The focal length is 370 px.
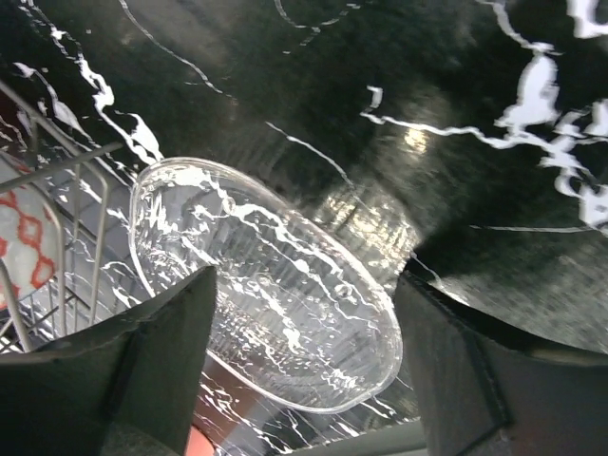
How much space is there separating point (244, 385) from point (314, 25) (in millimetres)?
253

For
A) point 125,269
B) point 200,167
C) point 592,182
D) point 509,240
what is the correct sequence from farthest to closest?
point 125,269
point 200,167
point 509,240
point 592,182

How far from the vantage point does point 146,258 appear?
0.812ft

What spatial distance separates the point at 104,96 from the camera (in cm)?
17.9

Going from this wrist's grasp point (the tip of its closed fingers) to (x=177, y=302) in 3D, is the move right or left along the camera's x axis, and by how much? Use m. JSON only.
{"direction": "left", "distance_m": 0.036}

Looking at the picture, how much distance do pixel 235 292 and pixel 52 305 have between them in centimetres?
32.0

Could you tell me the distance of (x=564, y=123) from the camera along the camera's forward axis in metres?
0.096

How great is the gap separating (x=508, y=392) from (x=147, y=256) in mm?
229

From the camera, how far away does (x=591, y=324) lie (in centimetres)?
12.2

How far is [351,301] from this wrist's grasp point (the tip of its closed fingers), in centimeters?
3.5

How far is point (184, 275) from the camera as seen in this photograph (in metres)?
0.234

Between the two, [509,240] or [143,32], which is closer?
[509,240]

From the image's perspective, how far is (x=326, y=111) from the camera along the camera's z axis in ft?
0.417

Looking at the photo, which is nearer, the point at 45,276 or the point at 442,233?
the point at 442,233

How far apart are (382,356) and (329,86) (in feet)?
0.423

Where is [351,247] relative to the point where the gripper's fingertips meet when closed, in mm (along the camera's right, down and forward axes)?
(20, -13, 5)

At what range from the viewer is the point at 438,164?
0.118 meters

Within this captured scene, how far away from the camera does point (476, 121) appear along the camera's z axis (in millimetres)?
106

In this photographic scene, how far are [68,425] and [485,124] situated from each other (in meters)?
0.118

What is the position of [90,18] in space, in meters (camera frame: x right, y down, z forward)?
(-0.092, -0.091, 0.156)

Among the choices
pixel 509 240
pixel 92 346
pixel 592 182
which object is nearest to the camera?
pixel 92 346

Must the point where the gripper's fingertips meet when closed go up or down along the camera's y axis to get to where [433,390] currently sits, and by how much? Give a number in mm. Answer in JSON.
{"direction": "down", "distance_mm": 26}

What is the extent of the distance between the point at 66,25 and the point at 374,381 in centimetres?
22.8

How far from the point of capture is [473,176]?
0.115 meters

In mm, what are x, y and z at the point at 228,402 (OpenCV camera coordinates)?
(-68, 147, 319)

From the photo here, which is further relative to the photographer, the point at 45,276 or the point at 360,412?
the point at 360,412

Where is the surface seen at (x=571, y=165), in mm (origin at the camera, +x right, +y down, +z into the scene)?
(72, -18, 100)
